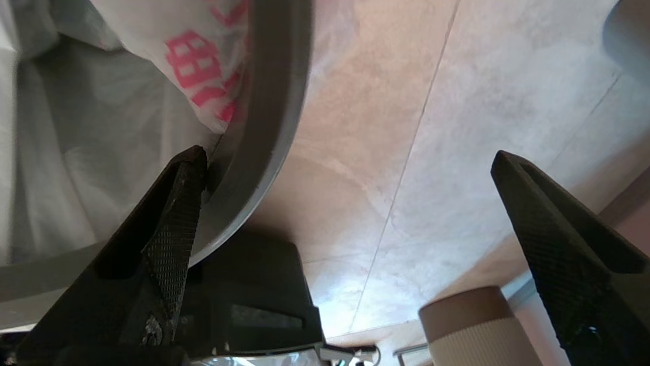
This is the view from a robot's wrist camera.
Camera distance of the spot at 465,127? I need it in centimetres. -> 56.4 cm
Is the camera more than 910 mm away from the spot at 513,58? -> no
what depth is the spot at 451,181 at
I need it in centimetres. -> 66.3 cm
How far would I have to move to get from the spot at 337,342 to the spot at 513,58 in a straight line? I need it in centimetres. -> 103.3 cm
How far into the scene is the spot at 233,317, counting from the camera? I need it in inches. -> 16.4 in
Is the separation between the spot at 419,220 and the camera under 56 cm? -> no
